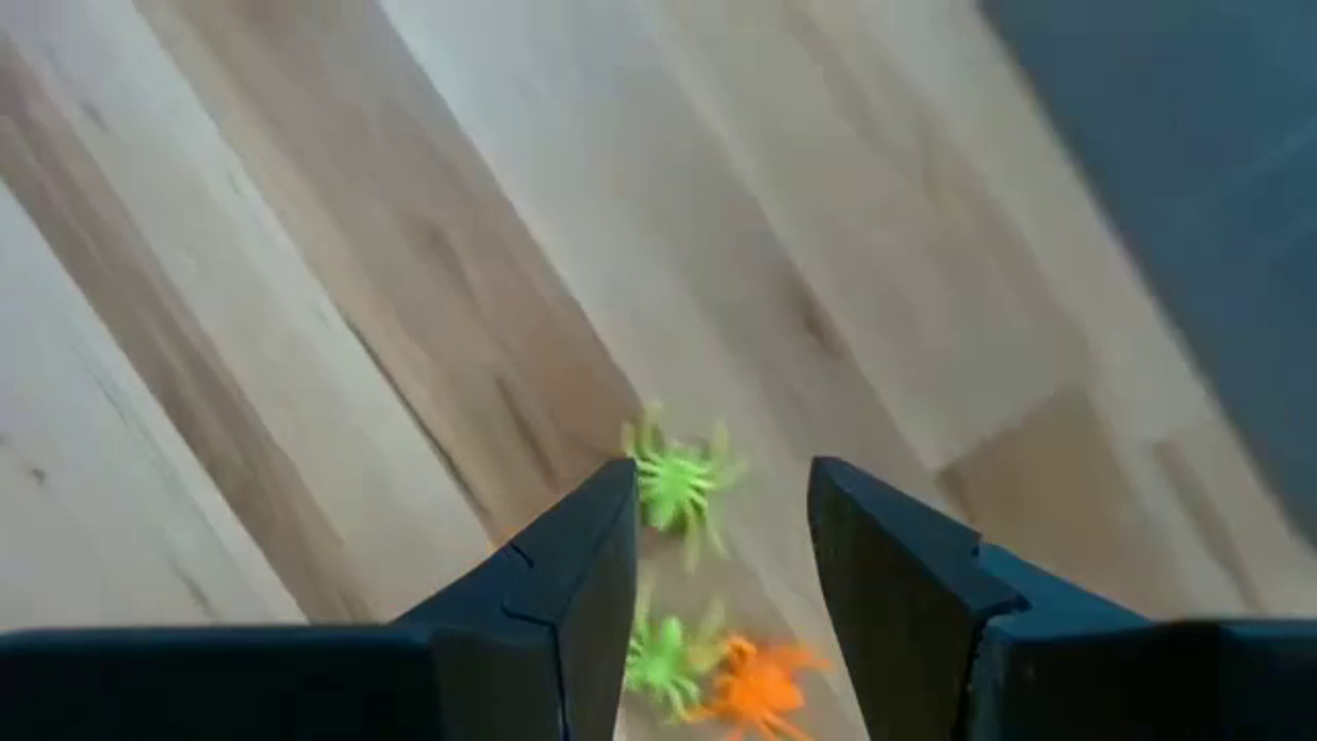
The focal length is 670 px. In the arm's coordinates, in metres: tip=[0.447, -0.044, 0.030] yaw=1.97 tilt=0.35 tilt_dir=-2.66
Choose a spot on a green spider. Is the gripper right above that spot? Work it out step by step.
Green spider: at (678, 486)
Going straight down, the gripper lands at: (722, 453)
Offset right in the picture ≈ -0.009 m
Offset up in the picture ≈ -0.007 m
Picture right, in the arm's axes = (cos(yaw), sin(yaw)) = (cos(1.97), sin(1.97)) = (-0.389, 0.921)
Picture up, in the arm's axes = (-sin(yaw), cos(yaw)) = (-0.921, -0.389)
Move = offset right × picture right + offset up × picture up = -0.009 × (-0.389, 0.921) + (-0.007) × (-0.921, -0.389) = (0.010, -0.006) m
New position = tip + move = (0.447, -0.044) + (0.010, -0.006) = (0.457, -0.050) m
Distance to move = √(0.010² + (-0.006)²) = 0.012 m
Lined up (within 0.02 m)? 0.012 < 0.02, so yes
